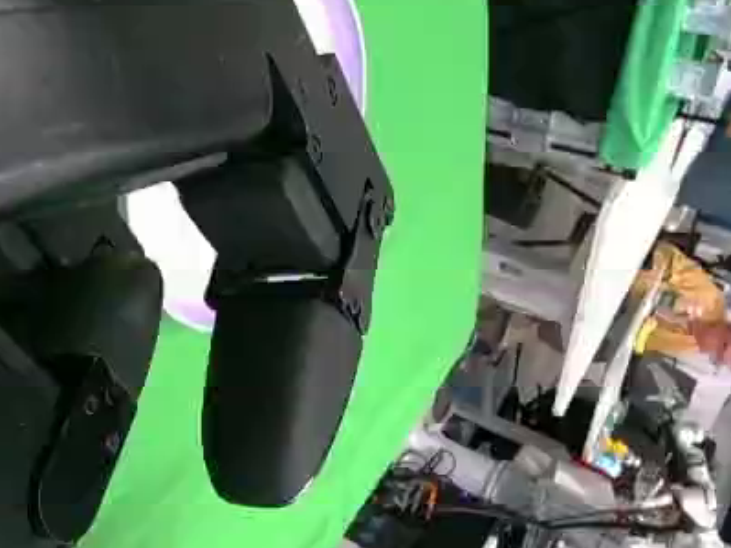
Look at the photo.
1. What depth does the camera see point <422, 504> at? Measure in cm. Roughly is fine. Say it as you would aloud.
Two hundred sixty-nine centimetres
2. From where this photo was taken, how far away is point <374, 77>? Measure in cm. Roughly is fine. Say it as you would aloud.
Fifty centimetres
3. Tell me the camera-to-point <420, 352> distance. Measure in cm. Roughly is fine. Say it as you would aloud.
Seventy-six centimetres
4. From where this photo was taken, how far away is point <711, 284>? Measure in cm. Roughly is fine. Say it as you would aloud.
Two hundred seventy-two centimetres
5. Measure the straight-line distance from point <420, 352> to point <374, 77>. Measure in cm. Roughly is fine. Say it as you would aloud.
Thirty-four centimetres
